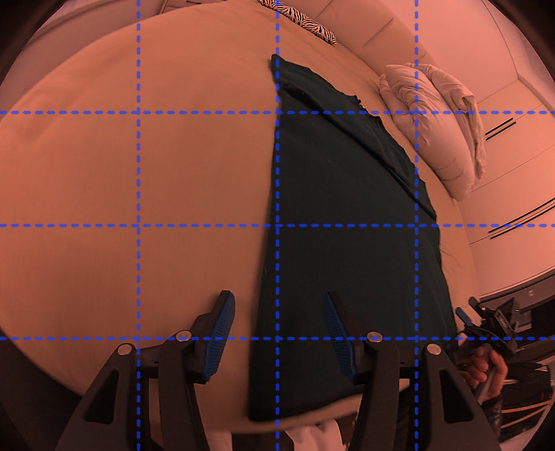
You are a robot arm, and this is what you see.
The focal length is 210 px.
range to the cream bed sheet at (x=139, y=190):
4.4 in.
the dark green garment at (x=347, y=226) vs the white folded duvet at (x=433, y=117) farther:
The white folded duvet.
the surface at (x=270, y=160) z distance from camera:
7.1 in.
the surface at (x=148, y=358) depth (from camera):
2.4 in.
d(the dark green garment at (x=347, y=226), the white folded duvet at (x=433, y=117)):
28.0 in.
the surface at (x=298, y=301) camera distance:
5.6 in.
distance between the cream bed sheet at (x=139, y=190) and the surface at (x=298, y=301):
5.1 in.
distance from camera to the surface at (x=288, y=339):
5.1 in.
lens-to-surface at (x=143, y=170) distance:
4.6 in.
